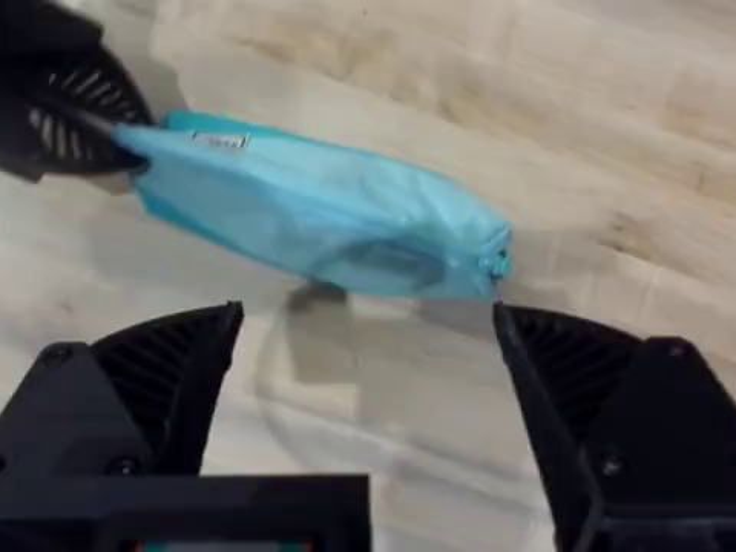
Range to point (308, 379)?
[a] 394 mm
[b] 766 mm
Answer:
a
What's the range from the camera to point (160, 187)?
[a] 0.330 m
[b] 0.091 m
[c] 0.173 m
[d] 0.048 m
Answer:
a
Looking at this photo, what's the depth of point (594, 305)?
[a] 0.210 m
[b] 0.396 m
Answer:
b
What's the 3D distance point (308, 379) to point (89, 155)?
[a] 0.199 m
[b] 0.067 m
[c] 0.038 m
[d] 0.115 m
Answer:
a
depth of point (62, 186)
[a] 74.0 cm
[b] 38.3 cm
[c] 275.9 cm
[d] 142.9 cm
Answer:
b
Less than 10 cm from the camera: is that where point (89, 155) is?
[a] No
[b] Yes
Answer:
a
